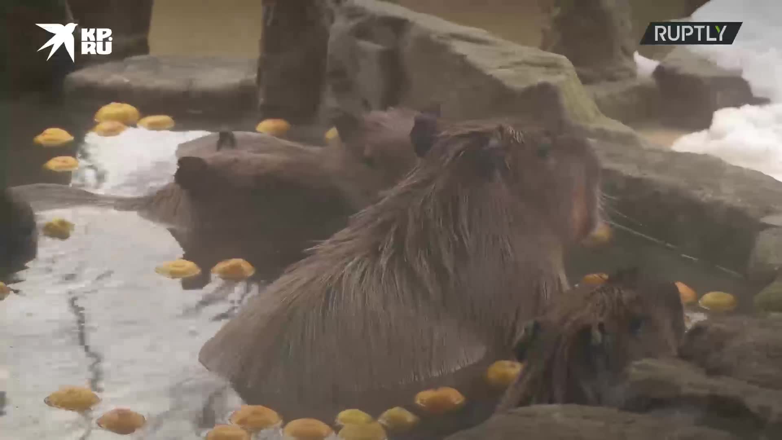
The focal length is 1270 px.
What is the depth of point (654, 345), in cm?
207.7
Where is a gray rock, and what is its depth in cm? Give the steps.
Pixel: (583, 426)
Edges: (447, 438), (737, 438)
Span in the image = 737 - 447 = 290 px
Actual span ≈ 44.2 cm
Depth = focal length * actual span / span in the image = 1270 * 44.2 / 290 = 193.6 cm
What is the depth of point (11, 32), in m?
2.434
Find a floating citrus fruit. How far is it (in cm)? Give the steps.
Pixel: (73, 399)
Edges: (44, 399), (99, 399)
Span in the image = 99 - 44 = 55 px
Actual span ≈ 9.7 cm
Depth = focal length * actual span / span in the image = 1270 * 9.7 / 55 = 224.0 cm
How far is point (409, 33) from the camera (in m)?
2.400
